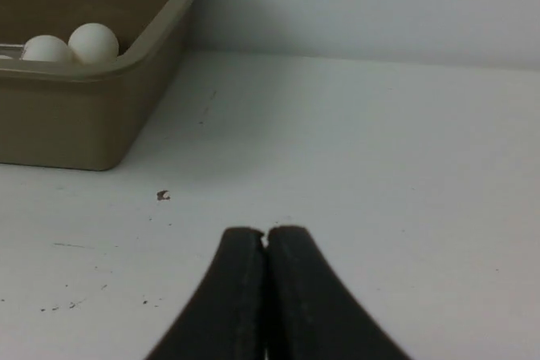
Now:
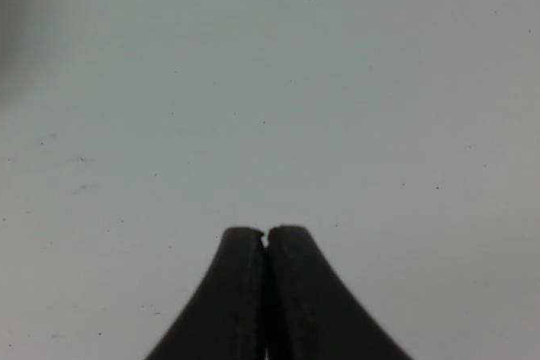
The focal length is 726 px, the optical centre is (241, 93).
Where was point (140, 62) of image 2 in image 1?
[383, 170]
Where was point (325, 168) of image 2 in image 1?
out of view
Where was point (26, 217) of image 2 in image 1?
hidden
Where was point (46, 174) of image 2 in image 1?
hidden
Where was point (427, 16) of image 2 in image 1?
out of view
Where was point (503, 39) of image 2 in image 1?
out of view
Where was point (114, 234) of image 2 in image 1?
hidden
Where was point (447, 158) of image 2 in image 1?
out of view
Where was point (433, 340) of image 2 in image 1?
out of view
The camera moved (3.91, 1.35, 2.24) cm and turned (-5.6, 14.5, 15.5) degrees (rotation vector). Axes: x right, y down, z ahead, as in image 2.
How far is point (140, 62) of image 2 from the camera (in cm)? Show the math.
Same point in image 1: (383, 170)
Lens distortion: small
Without the rotation = (383, 170) rotated by (5.6, -14.5, -15.5) degrees = (205, 83)
Shift in x = 205 − 140 = 65 px
Pixels from centre = 205 − 241 = -36 px
Depth = (focal length × move right − pixels from centre × move ahead) ÷ shift = (726 × 3.91 − (-36) × 2.24) ÷ 65 = (2838.66 − (-80.64)) ÷ 65 = 2919.3 ÷ 65 = 44.9 cm
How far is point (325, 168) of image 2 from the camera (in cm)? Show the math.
Same point in image 1: out of view, so can't triangulate
Estimated depth ≈ 35.7 cm
